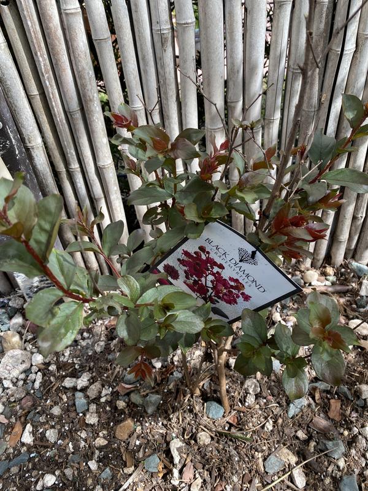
What is the depth value of the green leaf at x=46, y=225 (centimeters)? 44.8 cm.
The plant label tag at x=226, y=272 less wide than 20 cm? (Y/N) Y
What's the camera's distance to the plant label tag at x=226, y=272 (centimeters)? I'd say 60.1 cm.
Determine the length of the green leaf at x=46, y=225. (in centimeters) 4.7 cm or so.
